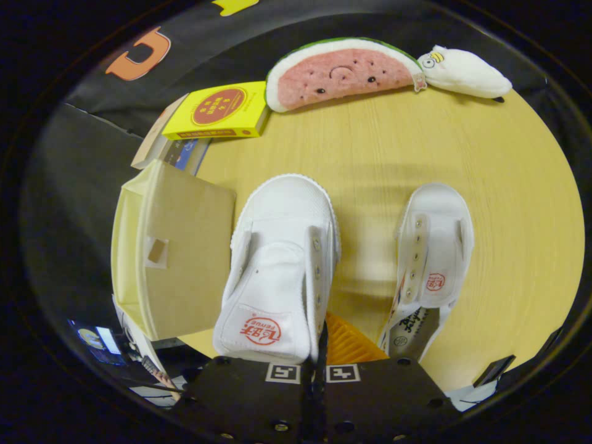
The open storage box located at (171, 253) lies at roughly 21.4 cm from the camera.
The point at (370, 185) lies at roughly 24.3 cm from the camera.
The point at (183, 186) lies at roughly 23.5 cm from the camera.
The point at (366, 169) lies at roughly 25.0 cm from the camera.
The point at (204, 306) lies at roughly 24.3 cm from the camera.
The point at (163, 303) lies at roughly 18.5 cm from the camera.
